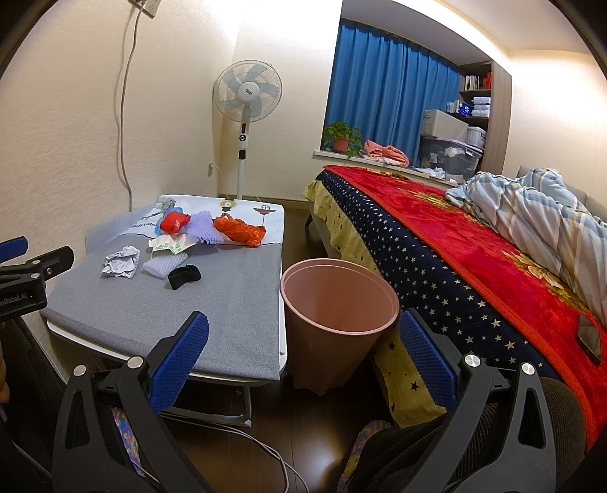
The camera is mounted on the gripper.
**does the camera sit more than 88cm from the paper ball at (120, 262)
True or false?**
False

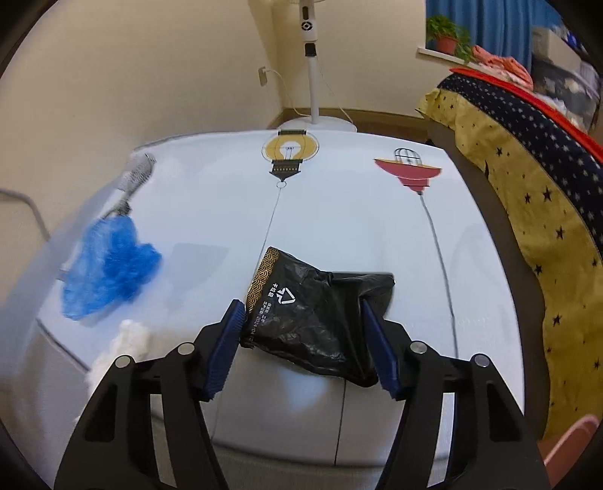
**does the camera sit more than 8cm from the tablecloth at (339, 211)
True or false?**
True

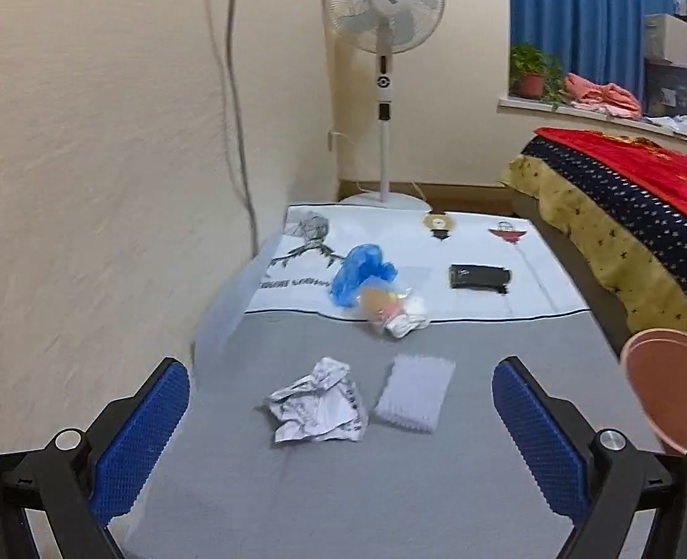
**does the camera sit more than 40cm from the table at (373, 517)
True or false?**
False

